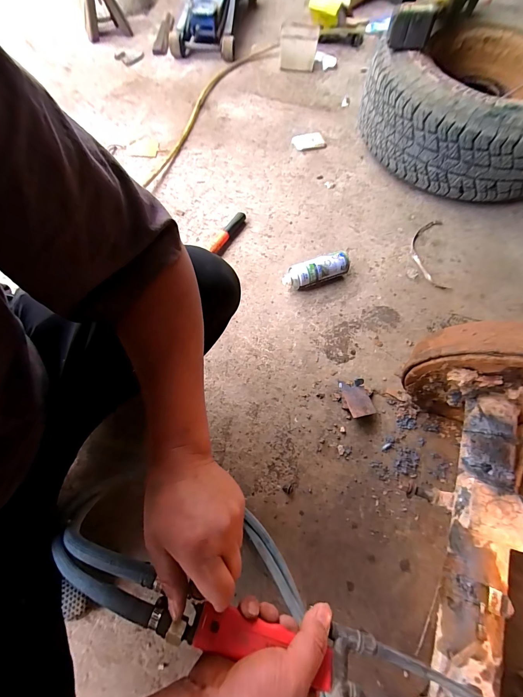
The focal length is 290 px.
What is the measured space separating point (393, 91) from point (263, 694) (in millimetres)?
1183

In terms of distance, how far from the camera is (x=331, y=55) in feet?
3.992

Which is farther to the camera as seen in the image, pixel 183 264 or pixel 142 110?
pixel 142 110

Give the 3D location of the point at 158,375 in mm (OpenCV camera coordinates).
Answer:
(-101, 28, 283)

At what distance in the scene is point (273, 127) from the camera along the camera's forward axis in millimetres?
1089

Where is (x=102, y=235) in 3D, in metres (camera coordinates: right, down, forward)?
(-0.128, -0.090, 0.237)

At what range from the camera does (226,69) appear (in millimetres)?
1251

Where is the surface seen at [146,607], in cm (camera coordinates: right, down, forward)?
(-10.8, 24.3, 25.7)

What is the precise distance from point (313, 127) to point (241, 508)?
127.1 centimetres

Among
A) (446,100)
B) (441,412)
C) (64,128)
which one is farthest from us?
(446,100)

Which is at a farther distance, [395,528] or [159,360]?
[395,528]

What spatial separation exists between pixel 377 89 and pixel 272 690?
1236 mm

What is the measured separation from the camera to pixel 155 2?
1.399 meters

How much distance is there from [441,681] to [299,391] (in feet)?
1.675

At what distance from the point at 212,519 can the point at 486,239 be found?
107.9 centimetres

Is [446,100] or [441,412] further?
[446,100]

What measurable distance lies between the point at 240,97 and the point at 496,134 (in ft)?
2.878

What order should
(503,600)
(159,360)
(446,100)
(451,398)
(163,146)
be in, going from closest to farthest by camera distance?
(159,360), (503,600), (451,398), (446,100), (163,146)

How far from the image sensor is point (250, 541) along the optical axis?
56.5 centimetres

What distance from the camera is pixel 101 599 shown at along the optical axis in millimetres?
265

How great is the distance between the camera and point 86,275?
0.243 meters

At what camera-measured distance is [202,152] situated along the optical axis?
3.422 ft

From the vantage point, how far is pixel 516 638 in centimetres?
53.2
